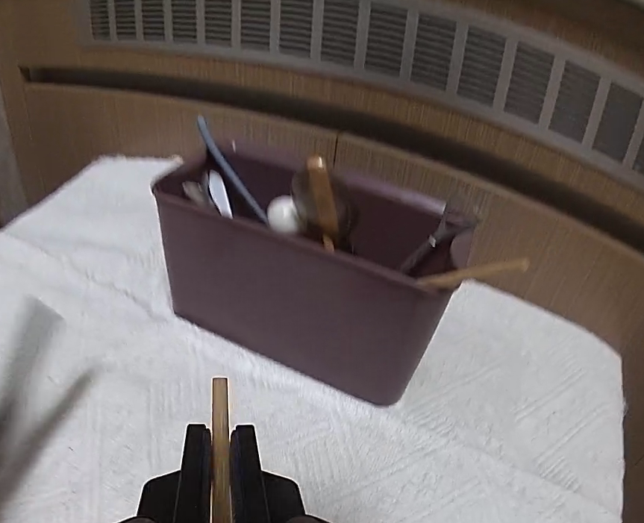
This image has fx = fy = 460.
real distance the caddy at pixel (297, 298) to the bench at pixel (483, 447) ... 15.5 centimetres
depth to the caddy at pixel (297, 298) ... 25.7 centimetres
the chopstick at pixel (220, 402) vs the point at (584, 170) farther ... the point at (584, 170)
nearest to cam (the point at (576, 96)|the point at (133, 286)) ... the point at (576, 96)
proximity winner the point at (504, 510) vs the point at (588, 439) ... the point at (504, 510)
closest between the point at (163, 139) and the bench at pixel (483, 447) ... the bench at pixel (483, 447)
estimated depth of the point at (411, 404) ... 28.7 centimetres
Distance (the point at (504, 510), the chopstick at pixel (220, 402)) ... 20.5 centimetres
